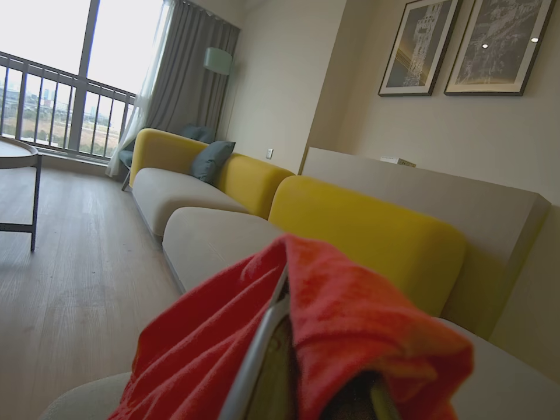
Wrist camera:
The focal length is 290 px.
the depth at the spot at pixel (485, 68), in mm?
1312 mm
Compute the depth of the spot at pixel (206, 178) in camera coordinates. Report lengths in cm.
235.4 cm
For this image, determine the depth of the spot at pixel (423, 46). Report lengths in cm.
161.3 cm
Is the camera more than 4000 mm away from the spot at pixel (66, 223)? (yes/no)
no
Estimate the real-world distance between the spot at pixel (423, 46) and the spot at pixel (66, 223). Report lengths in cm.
232.1 cm
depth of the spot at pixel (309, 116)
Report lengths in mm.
2028 mm
